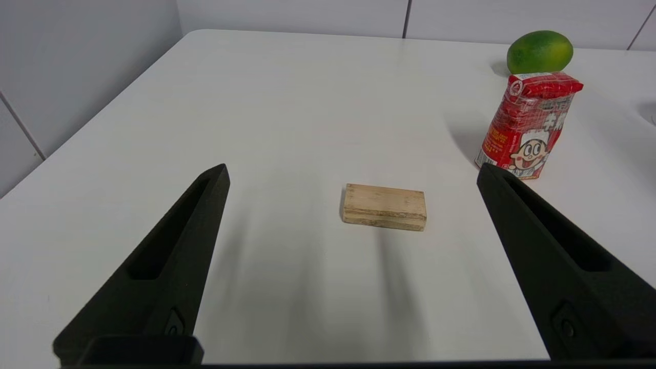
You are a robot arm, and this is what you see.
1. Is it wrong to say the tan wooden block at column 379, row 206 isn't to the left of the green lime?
yes
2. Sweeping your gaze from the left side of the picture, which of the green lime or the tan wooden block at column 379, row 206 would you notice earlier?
the tan wooden block
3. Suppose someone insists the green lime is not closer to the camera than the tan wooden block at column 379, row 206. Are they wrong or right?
right
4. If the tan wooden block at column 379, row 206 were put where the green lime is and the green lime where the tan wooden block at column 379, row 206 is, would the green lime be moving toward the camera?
yes
